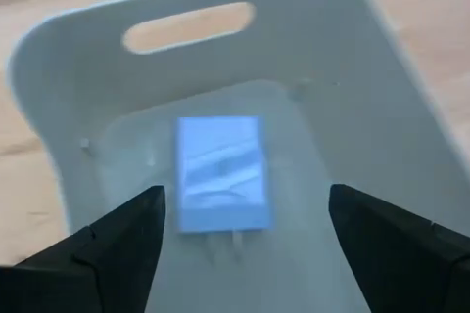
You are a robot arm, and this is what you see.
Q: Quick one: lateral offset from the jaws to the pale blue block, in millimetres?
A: Left by 8 mm
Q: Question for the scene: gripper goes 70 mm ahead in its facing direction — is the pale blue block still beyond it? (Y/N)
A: N
